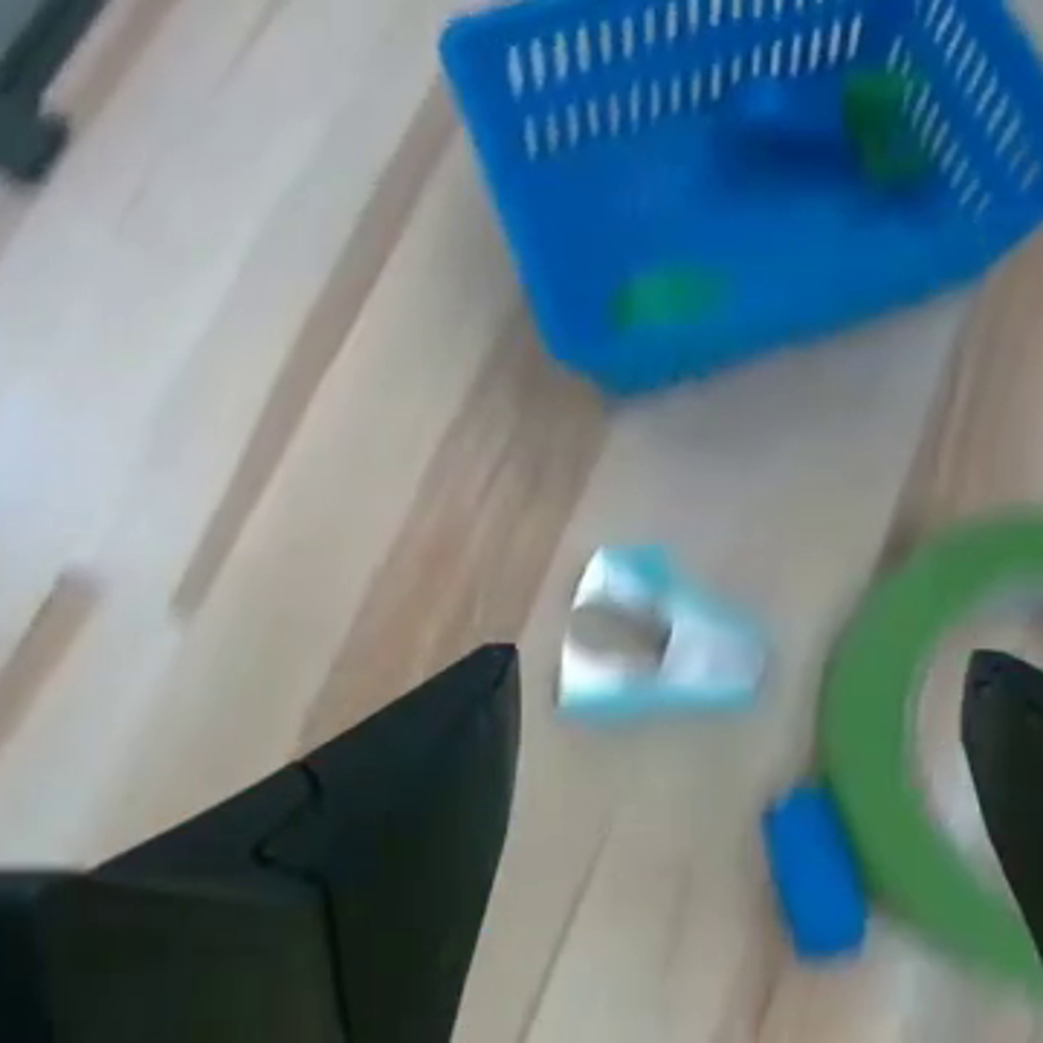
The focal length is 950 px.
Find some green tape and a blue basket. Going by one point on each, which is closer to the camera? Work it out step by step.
Green tape: at (1032, 551), depth: about 24.7 cm
Blue basket: at (606, 85), depth: about 28.9 cm
Compare the depths: 24.7 < 28.9
Answer: green tape
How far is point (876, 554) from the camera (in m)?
0.273
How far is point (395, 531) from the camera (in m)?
0.277
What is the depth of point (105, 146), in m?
0.316
